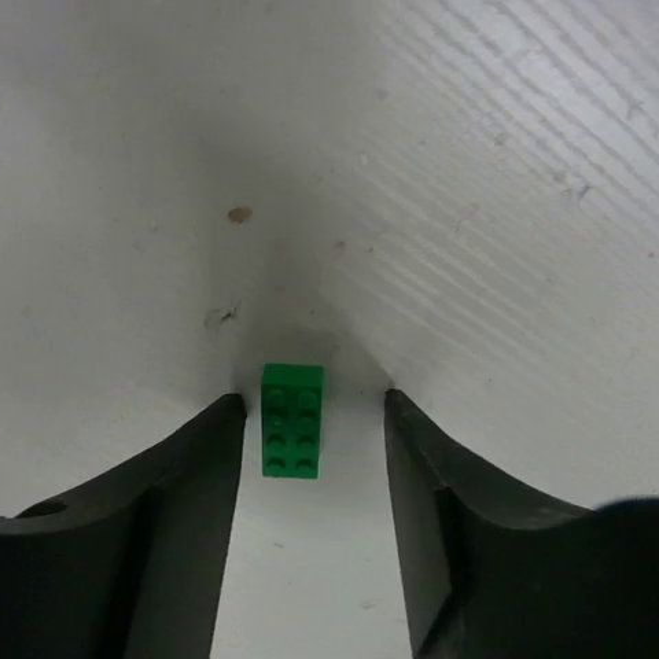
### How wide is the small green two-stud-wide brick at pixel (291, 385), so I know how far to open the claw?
1.5 cm

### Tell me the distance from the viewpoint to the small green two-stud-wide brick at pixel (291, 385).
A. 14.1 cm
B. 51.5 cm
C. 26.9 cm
A

